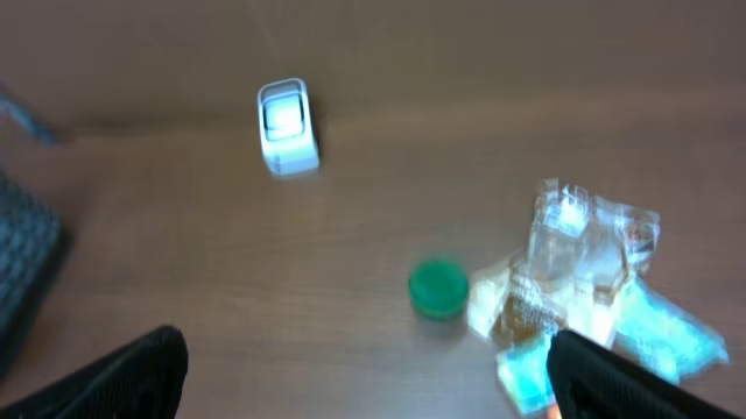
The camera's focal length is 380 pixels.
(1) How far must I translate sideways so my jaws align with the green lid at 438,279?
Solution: Maybe 7.3 centimetres right.
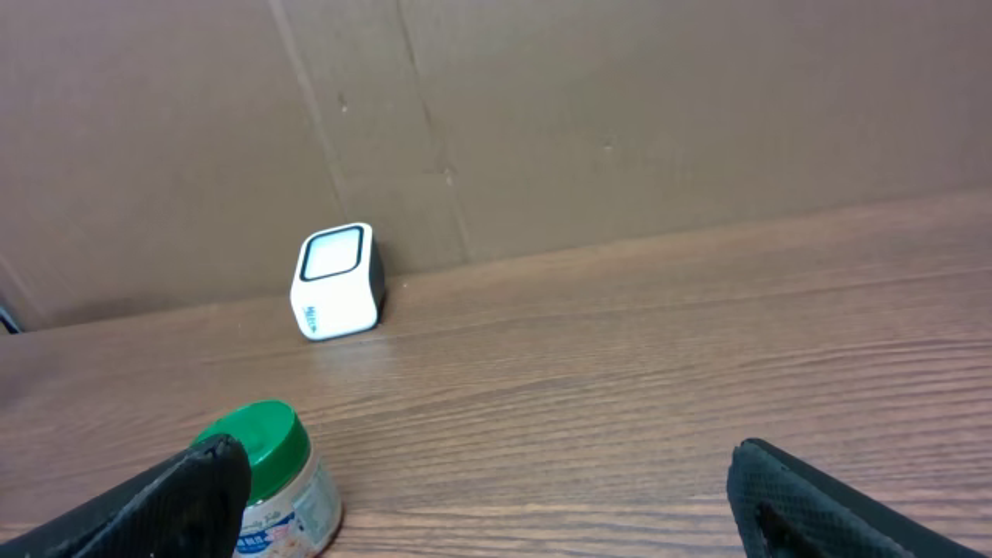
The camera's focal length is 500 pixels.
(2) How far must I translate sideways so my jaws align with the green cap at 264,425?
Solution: Maybe 13.4 centimetres left.
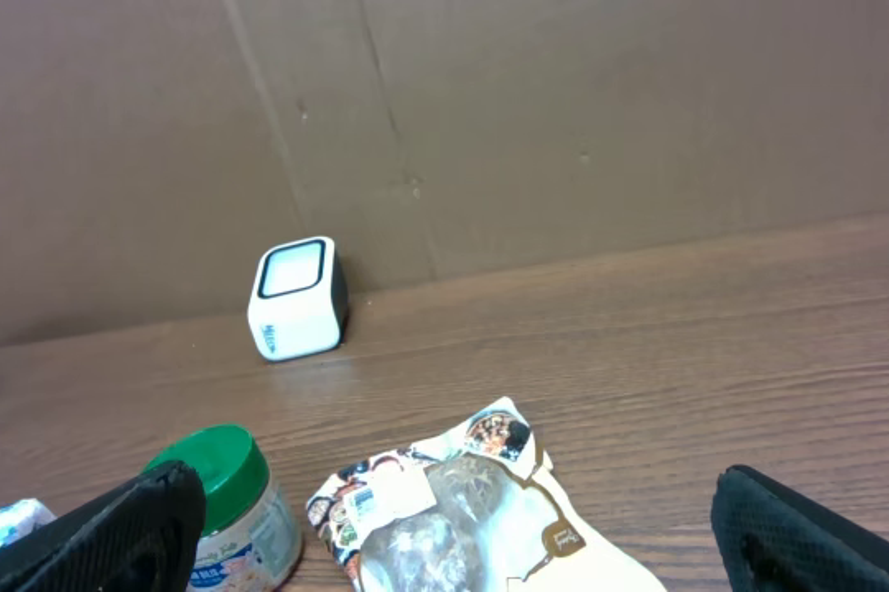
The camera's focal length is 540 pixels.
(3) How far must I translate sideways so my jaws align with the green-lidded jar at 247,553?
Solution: Maybe 11.5 centimetres left.
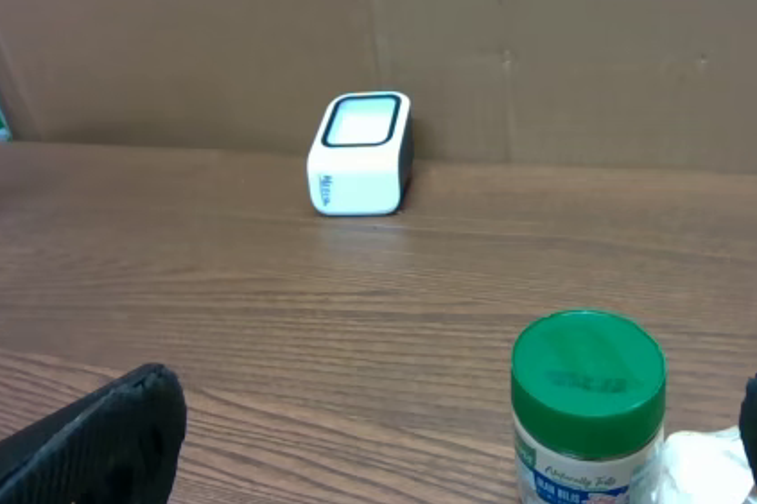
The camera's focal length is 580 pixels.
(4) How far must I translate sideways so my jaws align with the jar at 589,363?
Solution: Maybe 5.1 centimetres right.
